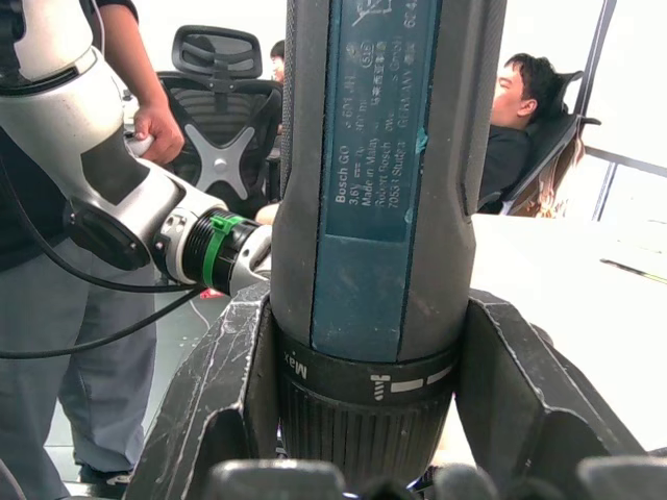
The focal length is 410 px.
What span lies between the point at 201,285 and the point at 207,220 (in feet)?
0.155

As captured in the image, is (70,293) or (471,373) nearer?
(471,373)

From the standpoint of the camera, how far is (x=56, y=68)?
0.226 m

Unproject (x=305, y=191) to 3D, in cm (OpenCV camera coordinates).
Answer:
(-0.5, -0.9, 6.6)

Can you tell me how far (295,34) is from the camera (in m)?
0.064

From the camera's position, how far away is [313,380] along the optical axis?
2.89 inches

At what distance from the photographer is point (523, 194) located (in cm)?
127.2

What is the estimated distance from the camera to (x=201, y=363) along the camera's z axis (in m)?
0.064

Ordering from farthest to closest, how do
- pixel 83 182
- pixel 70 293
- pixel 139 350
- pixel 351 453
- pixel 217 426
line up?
pixel 139 350, pixel 70 293, pixel 83 182, pixel 351 453, pixel 217 426

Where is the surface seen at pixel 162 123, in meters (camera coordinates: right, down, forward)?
(-0.300, -0.215, 0.707)

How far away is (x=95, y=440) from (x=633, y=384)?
88.0cm

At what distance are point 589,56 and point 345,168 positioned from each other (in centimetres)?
145.4

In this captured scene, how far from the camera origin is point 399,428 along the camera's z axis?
0.248ft

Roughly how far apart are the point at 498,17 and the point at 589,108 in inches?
56.20

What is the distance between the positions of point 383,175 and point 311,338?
30 mm

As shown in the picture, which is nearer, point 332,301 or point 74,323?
point 332,301

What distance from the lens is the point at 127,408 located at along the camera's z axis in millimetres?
795

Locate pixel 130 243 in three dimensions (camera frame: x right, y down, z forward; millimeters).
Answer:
(-137, -3, 274)

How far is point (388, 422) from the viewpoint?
0.074 m

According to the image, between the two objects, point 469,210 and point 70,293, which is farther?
point 70,293

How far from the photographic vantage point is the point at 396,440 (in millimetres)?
77

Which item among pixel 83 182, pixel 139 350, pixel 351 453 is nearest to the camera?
pixel 351 453

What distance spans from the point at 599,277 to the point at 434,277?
52.6 cm
